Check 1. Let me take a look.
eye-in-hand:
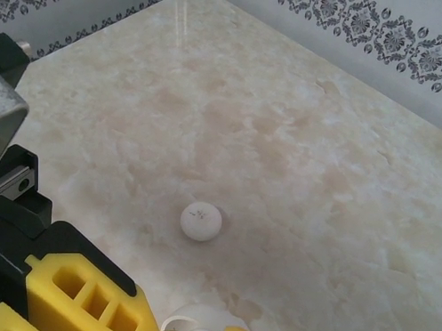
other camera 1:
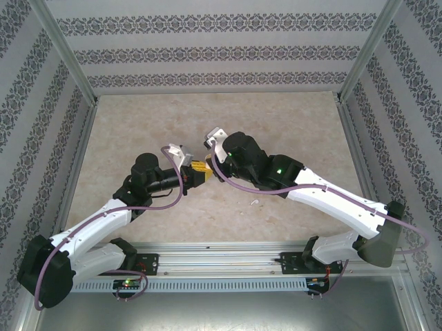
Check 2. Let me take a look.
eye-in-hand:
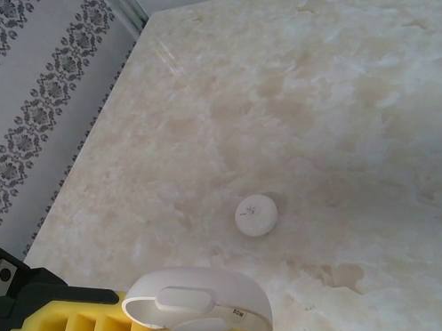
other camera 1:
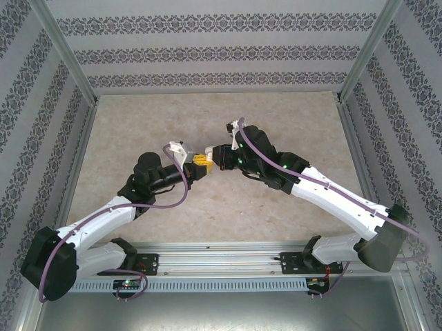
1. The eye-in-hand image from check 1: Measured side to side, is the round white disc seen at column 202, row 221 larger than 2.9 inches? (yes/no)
No
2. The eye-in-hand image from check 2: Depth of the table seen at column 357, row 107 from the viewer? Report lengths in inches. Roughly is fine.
Estimated at 16 inches.
